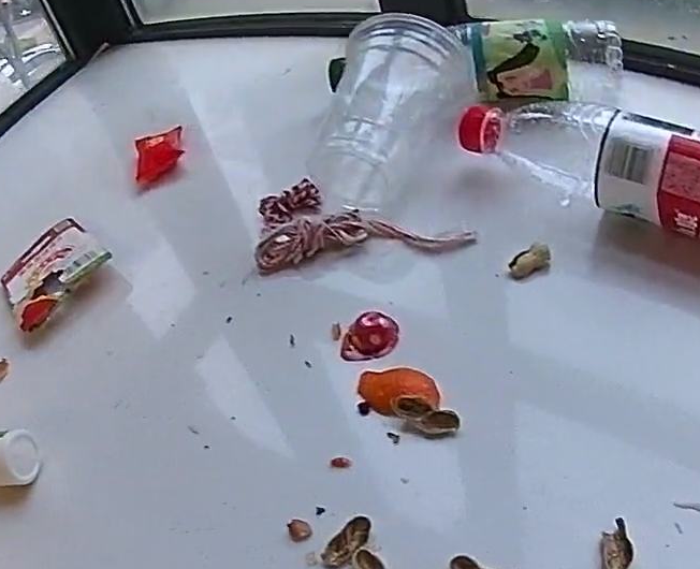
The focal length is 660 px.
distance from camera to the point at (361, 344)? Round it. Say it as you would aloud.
Fourteen inches.
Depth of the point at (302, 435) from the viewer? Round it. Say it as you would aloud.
Thirteen inches.
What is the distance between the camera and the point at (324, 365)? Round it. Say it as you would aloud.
Fourteen inches.
